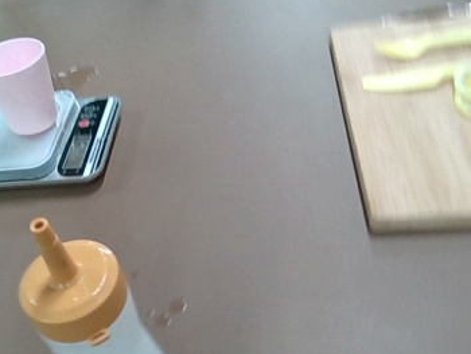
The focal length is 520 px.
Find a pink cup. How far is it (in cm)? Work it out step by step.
Position in the image: (12, 69)
Edge pixels: (4, 41), (27, 133)
Apparent span = √((27 − 4)² + (133 − 41)²) = 95 px
Actual span ≈ 10.3 cm
Depth = focal length × actual span ÷ apparent span = 520 × 10.3 ÷ 95 = 56.4 cm
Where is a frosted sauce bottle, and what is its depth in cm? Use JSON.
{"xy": [78, 302], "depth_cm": 25.1}
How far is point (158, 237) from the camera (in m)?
0.493
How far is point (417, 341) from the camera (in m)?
0.376
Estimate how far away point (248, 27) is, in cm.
73.3
